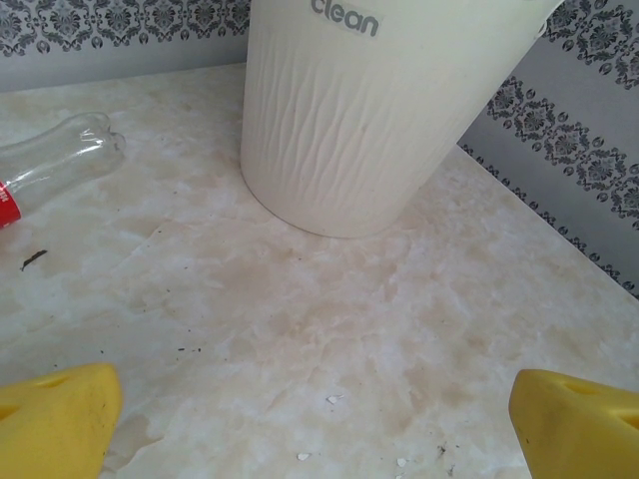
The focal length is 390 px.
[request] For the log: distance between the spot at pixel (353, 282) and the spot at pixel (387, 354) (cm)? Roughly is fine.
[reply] Approx. 8 cm.
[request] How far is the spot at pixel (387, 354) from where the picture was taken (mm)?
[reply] Approx. 371 mm.
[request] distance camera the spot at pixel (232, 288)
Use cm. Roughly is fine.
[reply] Approx. 37 cm.
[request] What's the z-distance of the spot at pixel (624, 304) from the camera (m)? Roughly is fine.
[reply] Approx. 0.50 m.
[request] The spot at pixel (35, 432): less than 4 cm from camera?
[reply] Nope.
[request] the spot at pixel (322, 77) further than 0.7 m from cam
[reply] Nope.
